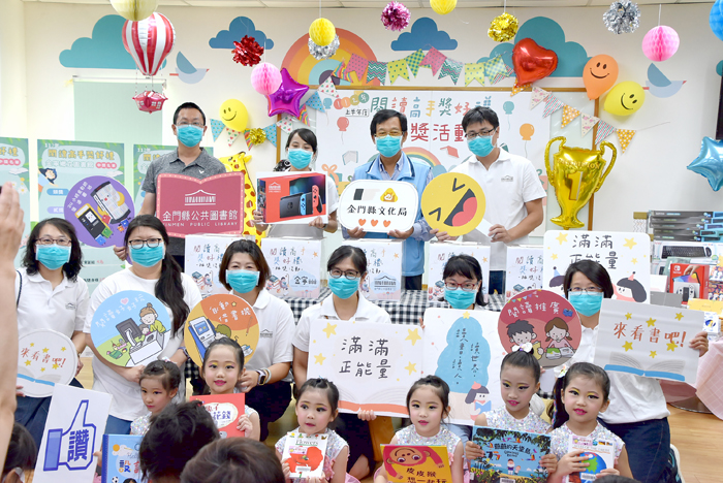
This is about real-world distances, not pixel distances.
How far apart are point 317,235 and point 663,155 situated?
3.85 meters

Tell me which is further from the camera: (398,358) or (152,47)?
(152,47)

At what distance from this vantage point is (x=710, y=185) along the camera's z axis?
5148 millimetres

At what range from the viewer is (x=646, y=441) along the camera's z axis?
2.18 metres

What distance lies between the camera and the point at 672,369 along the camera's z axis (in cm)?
212

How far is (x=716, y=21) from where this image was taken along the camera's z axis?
344 cm

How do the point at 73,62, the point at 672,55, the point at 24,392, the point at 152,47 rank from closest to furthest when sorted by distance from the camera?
the point at 24,392
the point at 152,47
the point at 672,55
the point at 73,62

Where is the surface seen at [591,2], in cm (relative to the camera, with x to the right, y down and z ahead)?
(217, -225, 511)

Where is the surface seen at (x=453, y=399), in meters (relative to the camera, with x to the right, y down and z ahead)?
(0.39, 0.67, 2.30)

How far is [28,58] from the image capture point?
5812mm

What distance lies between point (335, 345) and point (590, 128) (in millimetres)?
4007

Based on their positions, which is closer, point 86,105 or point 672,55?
point 672,55

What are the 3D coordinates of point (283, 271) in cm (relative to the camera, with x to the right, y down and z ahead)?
(-43, 17, 297)

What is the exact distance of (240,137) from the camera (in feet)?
18.9

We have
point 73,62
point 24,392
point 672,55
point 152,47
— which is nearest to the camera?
point 24,392

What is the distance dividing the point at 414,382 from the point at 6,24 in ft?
19.0

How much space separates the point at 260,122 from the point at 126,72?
1552mm

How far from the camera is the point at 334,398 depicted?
2.16 m

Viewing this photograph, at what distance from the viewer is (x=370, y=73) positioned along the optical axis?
5.50 m

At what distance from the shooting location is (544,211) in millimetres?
5371

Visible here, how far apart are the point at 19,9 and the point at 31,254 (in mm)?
4504

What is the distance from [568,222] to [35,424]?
441cm

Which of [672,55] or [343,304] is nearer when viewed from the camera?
[343,304]
